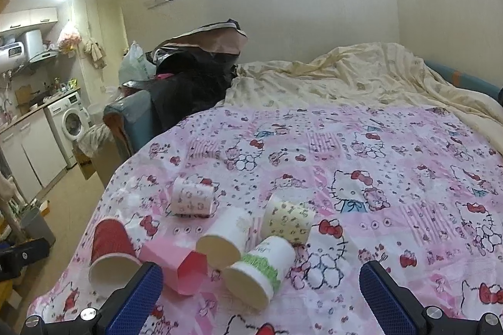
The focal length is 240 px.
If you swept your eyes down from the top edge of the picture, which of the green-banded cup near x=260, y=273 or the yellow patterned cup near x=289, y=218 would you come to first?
the yellow patterned cup
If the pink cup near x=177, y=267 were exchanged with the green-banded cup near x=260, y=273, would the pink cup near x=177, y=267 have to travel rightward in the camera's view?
yes
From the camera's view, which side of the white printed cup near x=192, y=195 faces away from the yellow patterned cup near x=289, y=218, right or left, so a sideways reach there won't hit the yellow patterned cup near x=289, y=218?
left
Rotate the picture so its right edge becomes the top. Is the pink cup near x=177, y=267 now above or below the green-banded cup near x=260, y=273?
below
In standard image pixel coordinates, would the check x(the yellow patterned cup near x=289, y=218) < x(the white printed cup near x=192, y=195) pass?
no
